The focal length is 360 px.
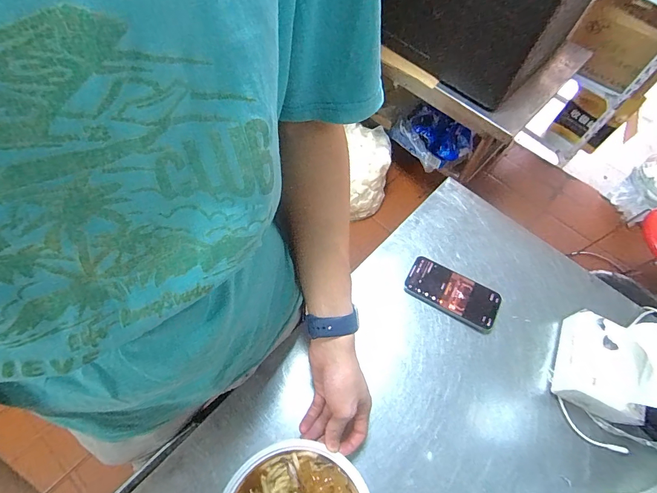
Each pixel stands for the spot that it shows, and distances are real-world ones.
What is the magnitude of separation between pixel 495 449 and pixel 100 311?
498 mm

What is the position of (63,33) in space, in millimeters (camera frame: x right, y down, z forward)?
(-93, -75, 127)

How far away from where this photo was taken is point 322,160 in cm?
35.5

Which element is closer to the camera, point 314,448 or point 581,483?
point 314,448

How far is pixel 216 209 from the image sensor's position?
0.717 ft

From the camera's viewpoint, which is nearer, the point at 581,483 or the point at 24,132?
the point at 24,132

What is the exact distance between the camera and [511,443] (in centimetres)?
48.0

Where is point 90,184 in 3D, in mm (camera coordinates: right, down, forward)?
(-114, -30, 173)

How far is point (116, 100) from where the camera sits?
0.15 m

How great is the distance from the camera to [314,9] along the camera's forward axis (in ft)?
0.80

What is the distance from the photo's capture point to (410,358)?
1.714 ft

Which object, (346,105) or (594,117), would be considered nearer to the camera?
(346,105)

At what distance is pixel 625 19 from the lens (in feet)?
5.02

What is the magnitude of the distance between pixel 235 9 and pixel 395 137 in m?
1.47

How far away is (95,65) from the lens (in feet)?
0.45

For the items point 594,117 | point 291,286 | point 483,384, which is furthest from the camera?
point 594,117

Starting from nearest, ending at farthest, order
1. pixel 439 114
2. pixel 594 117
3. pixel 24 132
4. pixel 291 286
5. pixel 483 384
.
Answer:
pixel 24 132
pixel 291 286
pixel 483 384
pixel 439 114
pixel 594 117

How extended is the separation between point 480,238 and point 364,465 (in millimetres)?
402

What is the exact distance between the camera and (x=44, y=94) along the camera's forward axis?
13.9 centimetres

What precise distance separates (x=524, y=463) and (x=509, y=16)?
103.1 centimetres

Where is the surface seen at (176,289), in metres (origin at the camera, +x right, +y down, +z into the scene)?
(-0.098, 0.028, 0.232)

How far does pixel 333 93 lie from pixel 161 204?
0.17 metres

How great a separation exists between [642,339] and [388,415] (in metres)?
0.35
